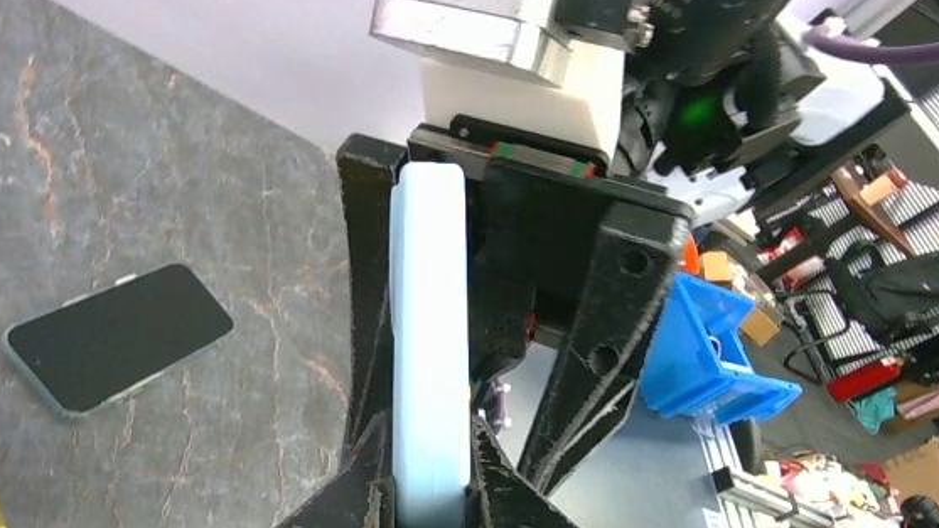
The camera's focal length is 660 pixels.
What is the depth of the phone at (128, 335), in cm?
47.1
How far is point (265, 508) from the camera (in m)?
0.457
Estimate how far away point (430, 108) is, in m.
0.203
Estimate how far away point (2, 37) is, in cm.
52.8
